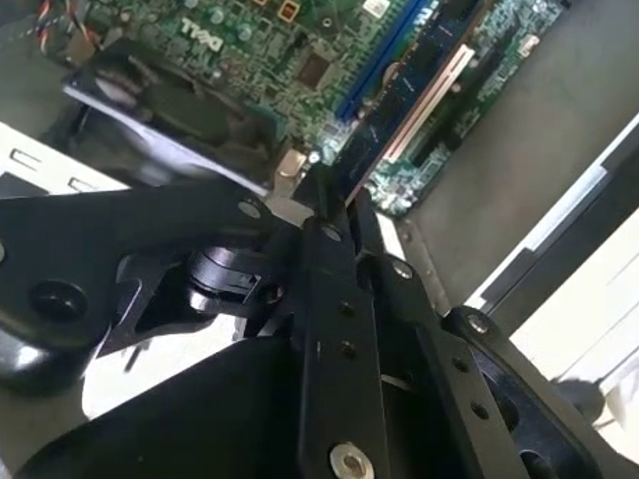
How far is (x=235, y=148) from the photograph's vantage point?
9.88 inches

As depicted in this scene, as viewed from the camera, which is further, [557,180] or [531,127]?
[531,127]

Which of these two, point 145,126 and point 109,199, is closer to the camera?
point 109,199

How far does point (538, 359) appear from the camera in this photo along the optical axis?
19.71 inches

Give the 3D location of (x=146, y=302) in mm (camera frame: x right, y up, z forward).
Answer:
(-30, -11, 95)

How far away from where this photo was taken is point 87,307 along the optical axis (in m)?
0.07

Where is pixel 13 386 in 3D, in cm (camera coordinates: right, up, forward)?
(-3.7, -1.8, 6.7)

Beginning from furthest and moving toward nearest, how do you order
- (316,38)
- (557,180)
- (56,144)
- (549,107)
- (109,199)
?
(316,38) > (549,107) > (557,180) > (56,144) > (109,199)

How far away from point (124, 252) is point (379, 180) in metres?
0.31

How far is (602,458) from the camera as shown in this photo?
88 mm

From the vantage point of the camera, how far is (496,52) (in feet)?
1.12

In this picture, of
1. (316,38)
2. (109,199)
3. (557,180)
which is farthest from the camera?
(316,38)

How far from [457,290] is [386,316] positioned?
21.3cm

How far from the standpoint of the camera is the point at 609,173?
220 mm

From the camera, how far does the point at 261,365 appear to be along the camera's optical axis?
85 mm

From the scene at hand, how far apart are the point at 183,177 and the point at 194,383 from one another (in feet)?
0.53

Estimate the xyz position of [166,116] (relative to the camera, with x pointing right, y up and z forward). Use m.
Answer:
(-0.066, 0.054, 0.236)

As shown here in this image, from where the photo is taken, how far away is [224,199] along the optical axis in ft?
0.36

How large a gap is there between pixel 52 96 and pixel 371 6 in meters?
0.19

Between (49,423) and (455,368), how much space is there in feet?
0.19

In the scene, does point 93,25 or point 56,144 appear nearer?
point 56,144

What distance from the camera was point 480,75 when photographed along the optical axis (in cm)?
34.7

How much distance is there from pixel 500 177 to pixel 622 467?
0.817 ft
